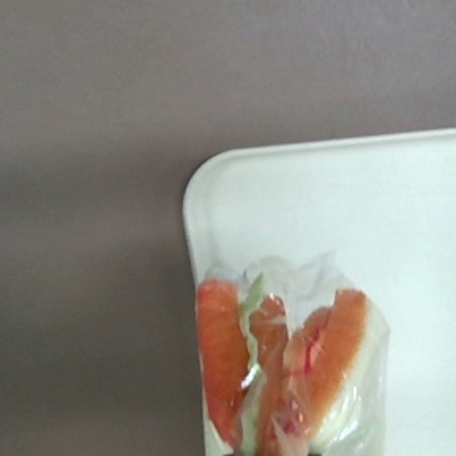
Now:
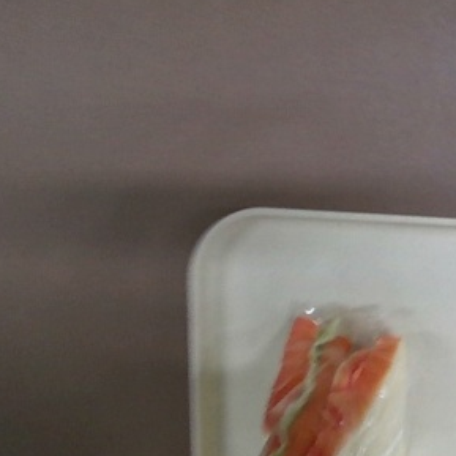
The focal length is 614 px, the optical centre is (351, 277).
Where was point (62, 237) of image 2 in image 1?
[65, 203]
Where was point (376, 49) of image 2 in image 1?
[305, 5]
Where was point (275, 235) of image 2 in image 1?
[248, 172]
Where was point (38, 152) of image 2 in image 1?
[30, 133]
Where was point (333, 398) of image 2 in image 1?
moved
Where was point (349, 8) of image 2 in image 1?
out of view
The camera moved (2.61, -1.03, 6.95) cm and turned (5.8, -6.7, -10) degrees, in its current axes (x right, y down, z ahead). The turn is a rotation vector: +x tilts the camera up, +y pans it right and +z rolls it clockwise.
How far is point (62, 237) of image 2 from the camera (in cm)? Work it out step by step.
In image 1: (65, 203)
Lens distortion: small
With the camera's turn undone = (65, 203) rotated by (-5.8, 6.7, 10) degrees = (161, 227)
Disparity in x = 161 - 62 = 99 px
Pixels from centre = 161 - 351 = -190 px
Depth = (focal length * move right - pixels from centre * move ahead) / disparity = (614 * 2.61 - (-190) * 6.95) / 99 = (1602.54 - (-1320.5)) / 99 = 2923.04 / 99 = 29.5 cm
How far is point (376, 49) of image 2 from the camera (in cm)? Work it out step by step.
In image 1: (305, 5)
Lens distortion: small
With the camera's turn undone = (305, 5) rotated by (-5.8, 6.7, 10) degrees = (418, 78)
Disparity in x = 418 - 376 = 42 px
Pixels from centre = 418 - 351 = 67 px
Depth = (focal length * move right - pixels from centre * move ahead) / disparity = (614 * 2.61 - 67 * 6.95) / 42 = (1602.54 - 465.65) / 42 = 1136.89 / 42 = 27.1 cm
